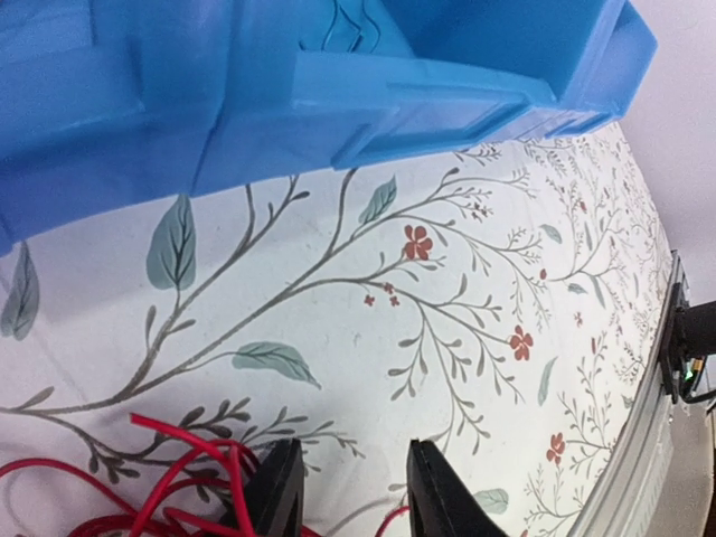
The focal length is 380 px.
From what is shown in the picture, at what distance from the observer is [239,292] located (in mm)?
104

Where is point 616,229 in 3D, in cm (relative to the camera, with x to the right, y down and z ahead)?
(23.9, -3.1, 29.1)

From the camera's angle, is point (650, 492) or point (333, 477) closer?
point (333, 477)

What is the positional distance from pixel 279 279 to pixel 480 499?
0.118 meters

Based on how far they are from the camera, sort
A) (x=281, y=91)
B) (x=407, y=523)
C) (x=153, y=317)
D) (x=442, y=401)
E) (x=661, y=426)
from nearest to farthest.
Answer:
1. (x=281, y=91)
2. (x=153, y=317)
3. (x=407, y=523)
4. (x=442, y=401)
5. (x=661, y=426)

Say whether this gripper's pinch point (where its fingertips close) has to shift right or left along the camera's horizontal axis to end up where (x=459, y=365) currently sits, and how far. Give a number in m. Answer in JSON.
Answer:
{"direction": "right", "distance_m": 0.040}

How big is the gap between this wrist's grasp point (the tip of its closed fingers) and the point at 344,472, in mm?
16

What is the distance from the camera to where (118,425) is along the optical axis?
0.251ft

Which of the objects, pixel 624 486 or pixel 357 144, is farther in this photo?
pixel 624 486

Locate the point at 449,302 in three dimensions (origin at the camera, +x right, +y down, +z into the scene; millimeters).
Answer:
(37, 15, 146)

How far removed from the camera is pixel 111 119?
0.041 m

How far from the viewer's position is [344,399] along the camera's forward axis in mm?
111

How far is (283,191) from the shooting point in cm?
12.1

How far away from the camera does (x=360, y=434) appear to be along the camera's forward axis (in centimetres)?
11.1

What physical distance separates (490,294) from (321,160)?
103 mm

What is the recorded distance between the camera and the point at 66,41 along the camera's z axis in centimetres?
8.2

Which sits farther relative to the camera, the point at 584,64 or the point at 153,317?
the point at 584,64

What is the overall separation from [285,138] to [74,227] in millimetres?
64

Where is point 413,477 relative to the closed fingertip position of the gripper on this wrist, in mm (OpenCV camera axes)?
(15, 4, -6)

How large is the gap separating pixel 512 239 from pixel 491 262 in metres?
0.026

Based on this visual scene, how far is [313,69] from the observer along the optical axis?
2.58 inches

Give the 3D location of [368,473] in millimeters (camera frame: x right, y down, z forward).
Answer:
(4, 66, 108)

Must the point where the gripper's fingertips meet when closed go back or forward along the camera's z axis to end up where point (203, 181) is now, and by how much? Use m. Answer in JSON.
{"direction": "back", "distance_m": 0.018}

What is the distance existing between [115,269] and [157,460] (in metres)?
0.051

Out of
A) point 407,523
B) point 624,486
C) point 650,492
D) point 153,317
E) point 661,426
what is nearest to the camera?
point 153,317

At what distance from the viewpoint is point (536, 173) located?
8.72 inches

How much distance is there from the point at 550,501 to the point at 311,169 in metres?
0.192
